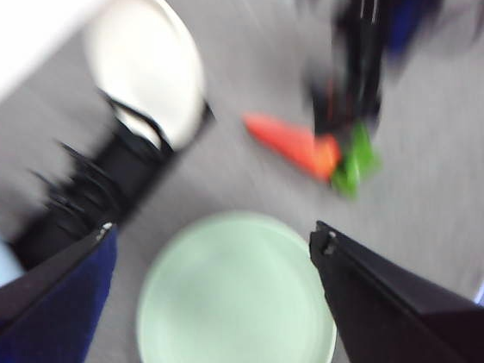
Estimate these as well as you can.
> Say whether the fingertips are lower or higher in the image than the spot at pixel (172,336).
higher
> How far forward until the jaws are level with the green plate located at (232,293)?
roughly 22.6 centimeters
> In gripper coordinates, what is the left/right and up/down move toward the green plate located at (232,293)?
right by 1.8 centimeters, then down by 21.2 centimeters
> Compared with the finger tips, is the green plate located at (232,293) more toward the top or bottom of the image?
bottom
